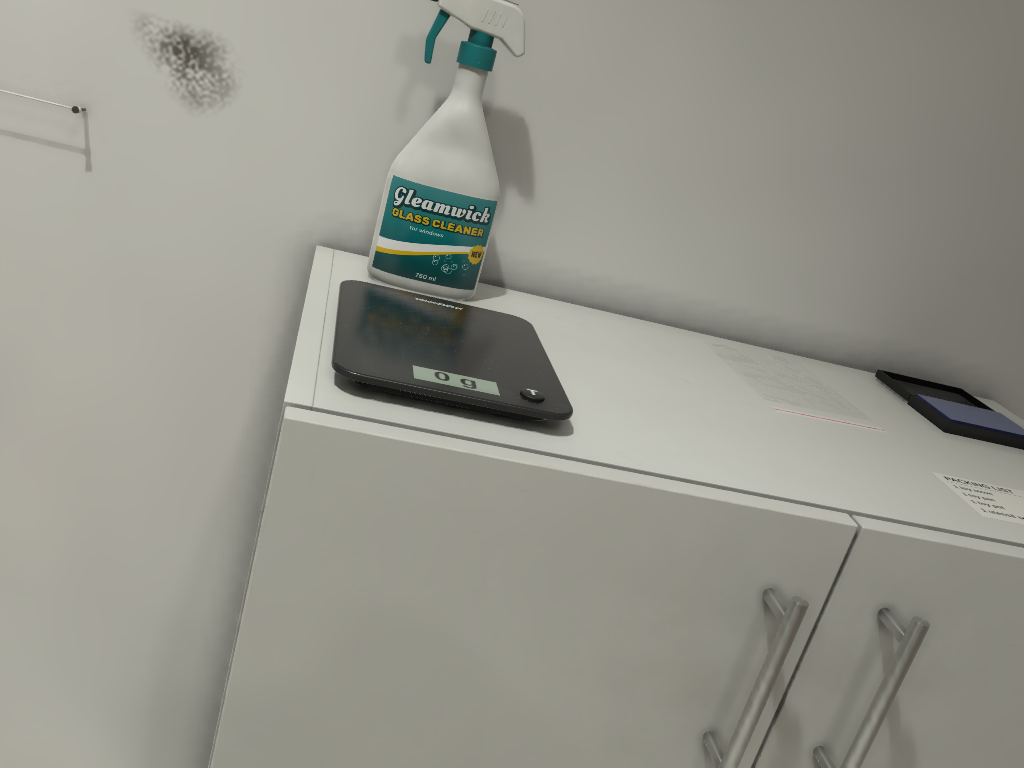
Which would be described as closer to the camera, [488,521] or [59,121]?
[488,521]

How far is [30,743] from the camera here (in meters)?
1.152

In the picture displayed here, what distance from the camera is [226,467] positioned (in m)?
1.053

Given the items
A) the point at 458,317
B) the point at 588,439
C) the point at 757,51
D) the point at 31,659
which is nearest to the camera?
the point at 588,439

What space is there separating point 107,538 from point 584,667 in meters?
0.623

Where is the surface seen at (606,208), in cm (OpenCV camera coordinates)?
(9.7, -18.1, 100.2)

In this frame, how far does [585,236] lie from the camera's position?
3.314 feet

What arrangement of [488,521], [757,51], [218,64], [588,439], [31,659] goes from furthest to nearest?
1. [31,659]
2. [757,51]
3. [218,64]
4. [588,439]
5. [488,521]

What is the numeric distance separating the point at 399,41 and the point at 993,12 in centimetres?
59.7

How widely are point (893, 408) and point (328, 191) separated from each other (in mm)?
609

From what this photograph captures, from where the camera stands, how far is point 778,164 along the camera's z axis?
3.310 ft

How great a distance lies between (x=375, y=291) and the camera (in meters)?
0.813

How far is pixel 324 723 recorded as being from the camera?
2.220 feet

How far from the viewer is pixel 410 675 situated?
671 mm

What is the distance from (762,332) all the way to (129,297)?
669 millimetres

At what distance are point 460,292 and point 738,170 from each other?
1.069ft

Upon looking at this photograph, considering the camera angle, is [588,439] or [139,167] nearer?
[588,439]

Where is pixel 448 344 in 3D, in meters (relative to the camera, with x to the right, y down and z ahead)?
(-0.048, -0.030, 0.736)

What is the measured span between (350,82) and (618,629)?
0.566 meters

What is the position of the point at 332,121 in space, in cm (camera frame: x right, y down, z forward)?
(-17.2, -25.2, 93.4)

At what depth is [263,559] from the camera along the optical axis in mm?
622

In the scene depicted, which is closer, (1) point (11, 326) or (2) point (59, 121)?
(2) point (59, 121)

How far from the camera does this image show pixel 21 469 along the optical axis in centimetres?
102.3
